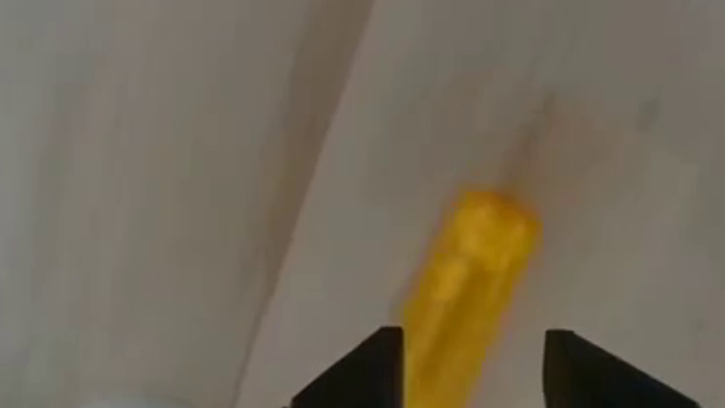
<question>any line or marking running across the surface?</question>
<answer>Yes, a slanted brownish seam or edge</answer>
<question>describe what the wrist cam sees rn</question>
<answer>Blurry close-up of a long yellow-orange object, partly cut off by the bottom edge, with a black gripper finger on either side of it. There's also a bit of something whitish at the bottom left edge. Too out of focus to say what the yellow-orange thing actually is.</answer>
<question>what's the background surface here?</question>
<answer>A pale, wood-look surface.</answer>
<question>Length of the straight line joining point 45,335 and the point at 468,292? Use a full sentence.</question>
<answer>In the real scene, point 45,335 and the point at 468,292 are separated by 0.132 meters, point to point.</answer>
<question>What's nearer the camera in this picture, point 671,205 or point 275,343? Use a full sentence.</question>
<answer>The nearer to the camera, of point 671,205 and point 275,343, is point 671,205.</answer>
